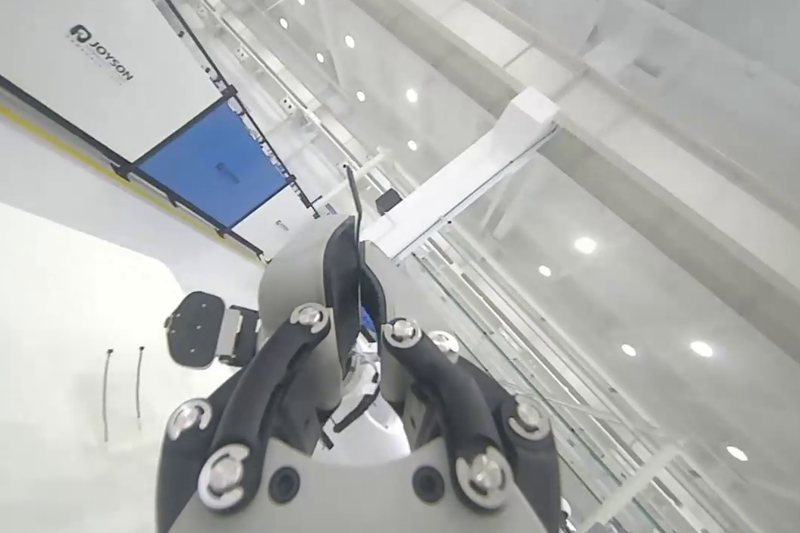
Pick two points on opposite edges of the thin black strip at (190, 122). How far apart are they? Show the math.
Physical span ≈ 87.9 cm
Edge pixels: (136, 165), (234, 89)
Apparent span = √((234 − 136)² + (165 − 89)²) = 124 px
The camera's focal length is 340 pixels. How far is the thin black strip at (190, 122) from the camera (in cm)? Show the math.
Depth = focal length × physical span / apparent span = 340 × 87.9 / 124 = 241.0 cm
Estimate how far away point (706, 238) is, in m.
2.624
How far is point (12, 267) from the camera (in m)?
0.421
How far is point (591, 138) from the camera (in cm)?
269.8
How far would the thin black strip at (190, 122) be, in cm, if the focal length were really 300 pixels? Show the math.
Depth = focal length × physical span / apparent span = 300 × 87.9 / 124 = 212.7 cm
